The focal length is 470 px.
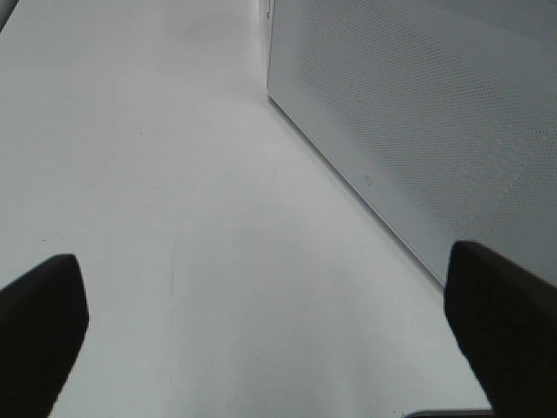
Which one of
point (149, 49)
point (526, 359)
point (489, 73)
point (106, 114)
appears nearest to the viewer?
point (526, 359)

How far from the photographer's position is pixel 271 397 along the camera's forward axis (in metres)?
0.34

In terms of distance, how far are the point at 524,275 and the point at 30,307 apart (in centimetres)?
10.2

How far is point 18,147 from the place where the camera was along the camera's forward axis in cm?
46.7

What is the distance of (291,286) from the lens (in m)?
0.40

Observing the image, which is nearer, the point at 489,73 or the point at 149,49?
the point at 489,73

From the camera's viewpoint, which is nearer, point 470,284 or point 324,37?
point 470,284

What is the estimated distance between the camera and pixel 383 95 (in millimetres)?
366

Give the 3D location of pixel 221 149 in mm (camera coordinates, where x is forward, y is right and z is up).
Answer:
(487, -60, 63)

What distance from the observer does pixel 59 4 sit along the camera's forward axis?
626mm

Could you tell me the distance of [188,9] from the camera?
642 mm

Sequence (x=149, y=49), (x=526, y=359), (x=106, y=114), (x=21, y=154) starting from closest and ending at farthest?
1. (x=526, y=359)
2. (x=21, y=154)
3. (x=106, y=114)
4. (x=149, y=49)

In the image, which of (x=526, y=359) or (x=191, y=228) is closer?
(x=526, y=359)

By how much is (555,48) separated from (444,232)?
164 mm

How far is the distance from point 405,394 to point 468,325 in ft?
0.87

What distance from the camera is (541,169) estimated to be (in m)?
0.28

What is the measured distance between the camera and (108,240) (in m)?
0.41

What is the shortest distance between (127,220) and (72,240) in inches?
1.90

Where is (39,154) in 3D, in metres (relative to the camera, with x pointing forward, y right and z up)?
(0.464, -0.239, 0.055)

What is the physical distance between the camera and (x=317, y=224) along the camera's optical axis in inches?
17.25

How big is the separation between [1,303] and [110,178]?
381 mm

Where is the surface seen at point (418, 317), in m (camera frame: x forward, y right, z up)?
(0.391, 0.114, -0.088)

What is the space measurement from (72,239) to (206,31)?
0.34 metres
